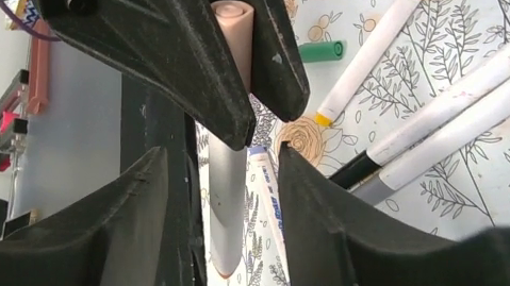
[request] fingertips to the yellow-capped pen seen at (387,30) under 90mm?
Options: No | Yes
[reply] No
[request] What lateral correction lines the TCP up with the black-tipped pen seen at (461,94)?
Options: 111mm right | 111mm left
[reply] 111mm right
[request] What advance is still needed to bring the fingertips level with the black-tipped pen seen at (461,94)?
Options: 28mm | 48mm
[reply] 48mm
